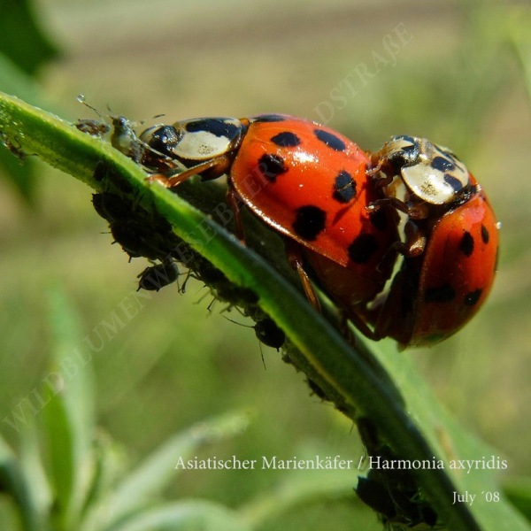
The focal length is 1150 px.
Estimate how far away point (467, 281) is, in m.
0.034
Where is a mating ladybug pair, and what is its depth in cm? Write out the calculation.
Location: (349, 215)
Edges: (150, 127), (489, 284)
Size in pixels = √((489 − 150)² + (284 − 127)²) = 374 px
Actual size ≈ 1.1 cm
Distance from the camera = focal length × actual size / size in pixels = 1150 × 1.1 / 374 = 3.4 cm
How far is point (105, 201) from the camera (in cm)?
2.6
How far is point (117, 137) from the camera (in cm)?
3.1
